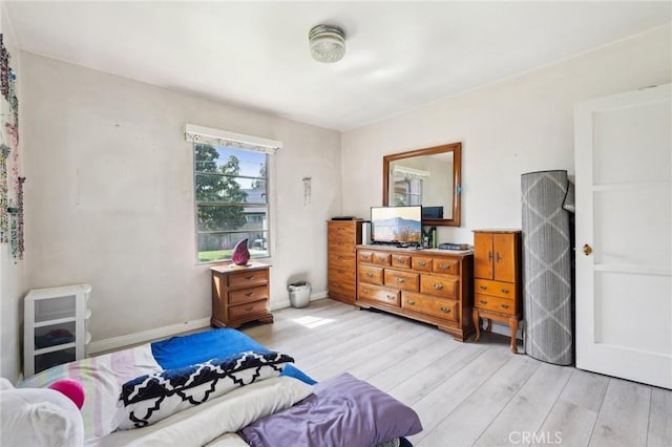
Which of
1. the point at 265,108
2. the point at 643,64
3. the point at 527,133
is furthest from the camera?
the point at 265,108

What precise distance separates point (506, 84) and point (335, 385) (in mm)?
3364

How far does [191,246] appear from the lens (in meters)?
3.49

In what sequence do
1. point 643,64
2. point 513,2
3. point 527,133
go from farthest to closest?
point 527,133, point 643,64, point 513,2

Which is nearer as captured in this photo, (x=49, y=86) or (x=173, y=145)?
(x=49, y=86)

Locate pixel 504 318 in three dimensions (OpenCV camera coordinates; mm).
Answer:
(1582, 892, 2865)

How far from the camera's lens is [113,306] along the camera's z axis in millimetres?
2988

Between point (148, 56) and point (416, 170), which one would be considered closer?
point (148, 56)

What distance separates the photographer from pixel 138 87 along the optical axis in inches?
123

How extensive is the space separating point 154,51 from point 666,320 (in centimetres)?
447

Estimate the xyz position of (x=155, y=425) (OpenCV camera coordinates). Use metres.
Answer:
(-0.58, 0.66, 0.99)

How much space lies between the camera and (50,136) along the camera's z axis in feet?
8.82

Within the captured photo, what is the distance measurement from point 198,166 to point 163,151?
0.40 m

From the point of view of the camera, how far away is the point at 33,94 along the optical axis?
2617mm

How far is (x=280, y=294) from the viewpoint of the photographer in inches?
169

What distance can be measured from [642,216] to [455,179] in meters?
1.67

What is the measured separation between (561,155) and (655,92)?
0.76 metres

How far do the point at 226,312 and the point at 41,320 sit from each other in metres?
1.49

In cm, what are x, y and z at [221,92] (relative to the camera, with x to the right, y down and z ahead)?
(-129, -147, 343)

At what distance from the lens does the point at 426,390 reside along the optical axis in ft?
7.23

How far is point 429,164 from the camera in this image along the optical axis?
3.90 metres

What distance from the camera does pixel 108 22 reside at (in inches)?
87.5

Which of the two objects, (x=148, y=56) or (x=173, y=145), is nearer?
(x=148, y=56)
